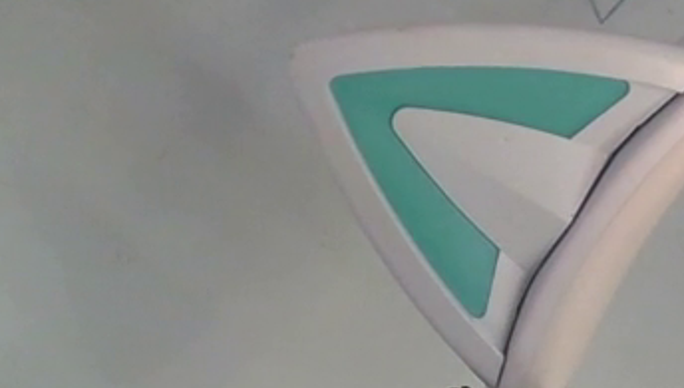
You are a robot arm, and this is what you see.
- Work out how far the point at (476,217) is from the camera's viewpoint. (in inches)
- 4 in
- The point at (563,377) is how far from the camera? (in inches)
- 5 in
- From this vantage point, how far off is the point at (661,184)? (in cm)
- 11 cm
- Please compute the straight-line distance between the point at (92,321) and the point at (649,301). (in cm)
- 23 cm
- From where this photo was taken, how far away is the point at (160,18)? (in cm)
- 38 cm
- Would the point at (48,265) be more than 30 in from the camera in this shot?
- No
